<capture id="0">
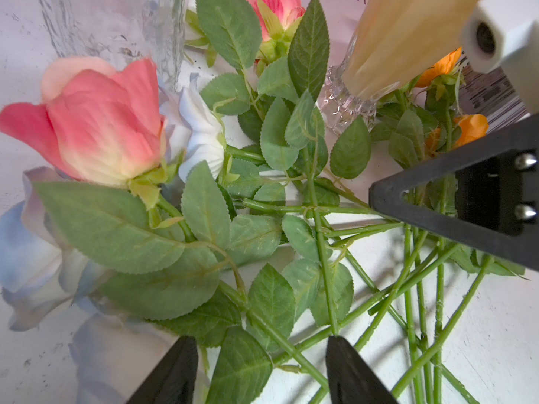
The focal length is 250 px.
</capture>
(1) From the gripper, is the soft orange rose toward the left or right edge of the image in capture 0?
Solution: Left.
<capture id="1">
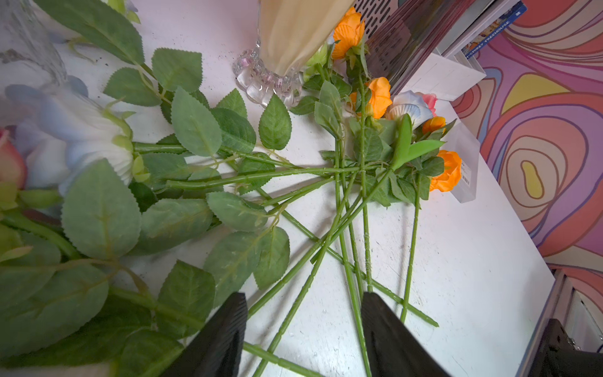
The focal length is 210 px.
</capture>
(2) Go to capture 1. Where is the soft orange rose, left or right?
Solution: Right.
